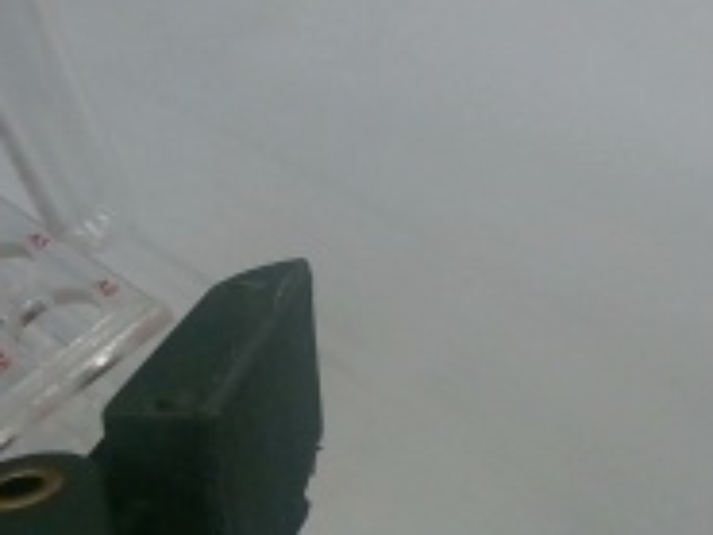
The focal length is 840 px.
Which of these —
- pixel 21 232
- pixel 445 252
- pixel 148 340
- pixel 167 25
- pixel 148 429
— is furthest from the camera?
pixel 167 25

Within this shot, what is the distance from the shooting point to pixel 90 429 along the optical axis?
160mm

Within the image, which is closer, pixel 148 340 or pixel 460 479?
pixel 148 340

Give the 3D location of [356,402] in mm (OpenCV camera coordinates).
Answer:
(1, 38, 237)

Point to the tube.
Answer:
[5, 40]

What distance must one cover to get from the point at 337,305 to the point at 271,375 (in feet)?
0.59

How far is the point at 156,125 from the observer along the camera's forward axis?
0.35 meters

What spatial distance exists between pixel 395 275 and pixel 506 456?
0.254 feet

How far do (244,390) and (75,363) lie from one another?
0.10 metres

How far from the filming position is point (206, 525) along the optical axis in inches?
2.83

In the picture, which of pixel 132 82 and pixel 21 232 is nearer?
pixel 21 232

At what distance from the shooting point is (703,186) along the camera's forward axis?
277 millimetres

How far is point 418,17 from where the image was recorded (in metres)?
0.39

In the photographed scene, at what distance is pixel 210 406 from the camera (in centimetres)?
7.2

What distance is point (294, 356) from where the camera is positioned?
0.09 meters

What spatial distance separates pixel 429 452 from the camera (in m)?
0.22

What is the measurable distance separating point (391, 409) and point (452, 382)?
0.062 feet

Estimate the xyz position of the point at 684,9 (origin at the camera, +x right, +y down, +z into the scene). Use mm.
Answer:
(145, -115, 361)
